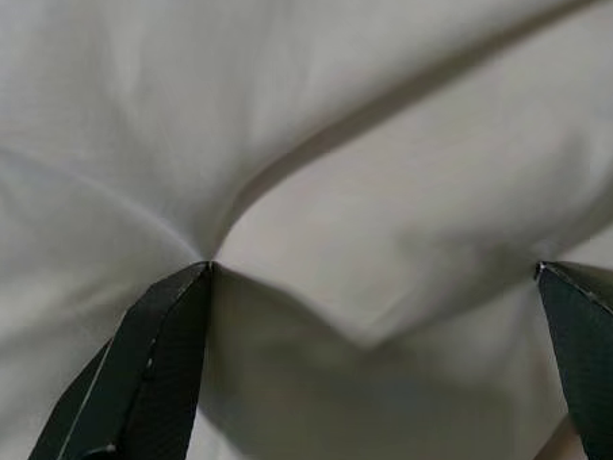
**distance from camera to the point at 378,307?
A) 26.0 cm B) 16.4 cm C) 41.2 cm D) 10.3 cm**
D)

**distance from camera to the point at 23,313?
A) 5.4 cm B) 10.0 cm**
B)

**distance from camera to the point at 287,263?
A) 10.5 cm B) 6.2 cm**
A)

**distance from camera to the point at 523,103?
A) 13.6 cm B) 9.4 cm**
B)

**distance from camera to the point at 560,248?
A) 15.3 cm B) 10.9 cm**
B)

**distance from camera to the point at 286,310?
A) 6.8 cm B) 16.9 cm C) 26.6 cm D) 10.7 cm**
D)

